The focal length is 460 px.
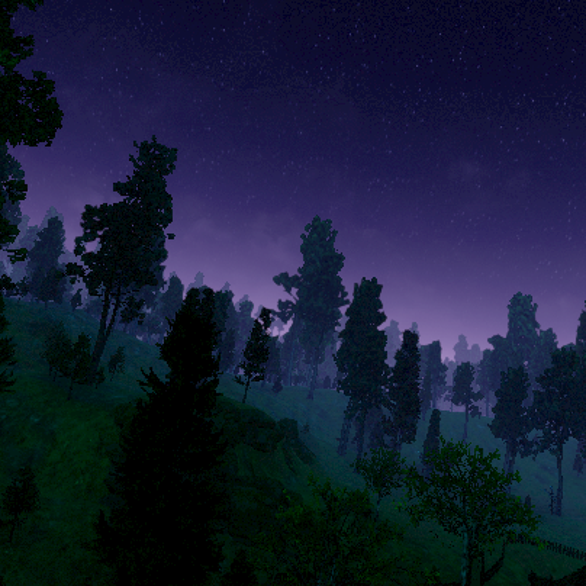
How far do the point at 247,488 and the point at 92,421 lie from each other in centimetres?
2082

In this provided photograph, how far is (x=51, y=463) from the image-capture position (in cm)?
5307

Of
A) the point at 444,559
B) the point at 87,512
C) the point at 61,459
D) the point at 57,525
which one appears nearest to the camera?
the point at 57,525

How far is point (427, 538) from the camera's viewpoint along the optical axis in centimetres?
7059

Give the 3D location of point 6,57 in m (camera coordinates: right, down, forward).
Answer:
(-23.04, -19.01, 36.16)

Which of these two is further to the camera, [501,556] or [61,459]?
[501,556]

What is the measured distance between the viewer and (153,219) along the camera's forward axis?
2972 inches

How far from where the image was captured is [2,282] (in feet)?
223

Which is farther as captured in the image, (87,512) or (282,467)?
(282,467)

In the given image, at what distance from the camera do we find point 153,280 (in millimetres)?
78816

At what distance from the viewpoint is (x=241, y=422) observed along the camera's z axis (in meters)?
68.7

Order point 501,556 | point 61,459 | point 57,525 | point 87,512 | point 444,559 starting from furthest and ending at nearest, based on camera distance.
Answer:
point 501,556, point 444,559, point 61,459, point 87,512, point 57,525

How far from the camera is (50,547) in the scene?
136ft

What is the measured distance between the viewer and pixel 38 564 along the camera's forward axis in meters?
39.4

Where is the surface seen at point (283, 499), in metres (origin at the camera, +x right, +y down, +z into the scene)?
(-1.31, 27.01, 62.67)

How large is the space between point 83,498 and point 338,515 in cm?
3232

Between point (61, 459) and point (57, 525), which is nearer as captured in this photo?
point (57, 525)

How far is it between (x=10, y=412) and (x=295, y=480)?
40.2 meters

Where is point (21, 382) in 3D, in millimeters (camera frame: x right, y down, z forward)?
(-38336, 12347, 65782)

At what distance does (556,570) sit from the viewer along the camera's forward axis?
232 feet

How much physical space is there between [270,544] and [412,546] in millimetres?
42101

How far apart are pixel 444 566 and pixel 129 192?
71981 mm

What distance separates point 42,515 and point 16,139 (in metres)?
37.7
